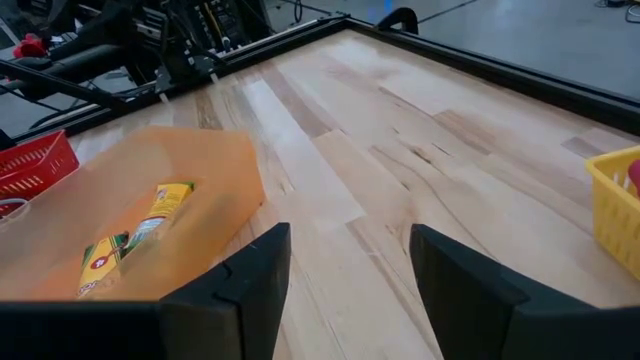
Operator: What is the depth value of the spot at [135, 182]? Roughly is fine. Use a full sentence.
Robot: Measured from the camera, the spot at [135, 182] is 0.39 metres away.
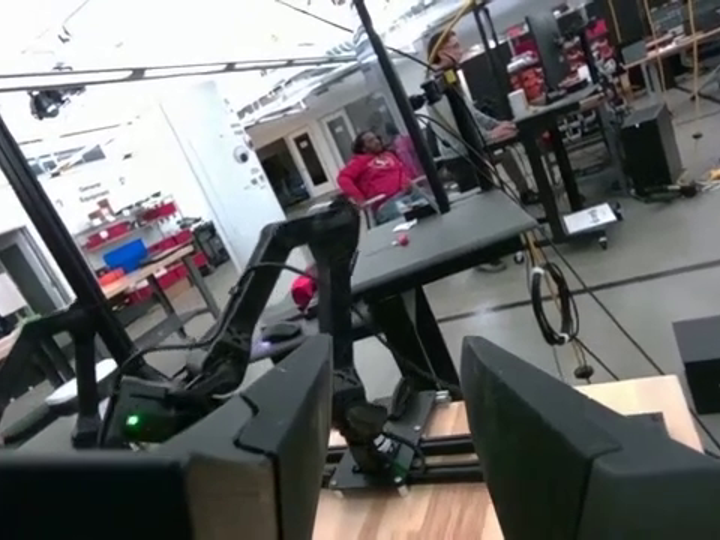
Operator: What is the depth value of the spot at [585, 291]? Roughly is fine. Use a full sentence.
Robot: Measured from the camera, the spot at [585, 291] is 2.69 metres away.
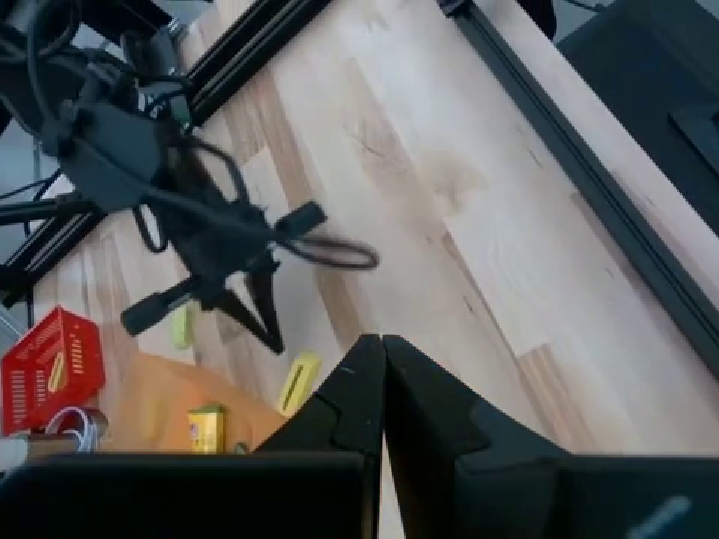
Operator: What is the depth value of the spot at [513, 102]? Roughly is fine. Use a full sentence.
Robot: Measured from the camera, the spot at [513, 102] is 0.40 metres away.
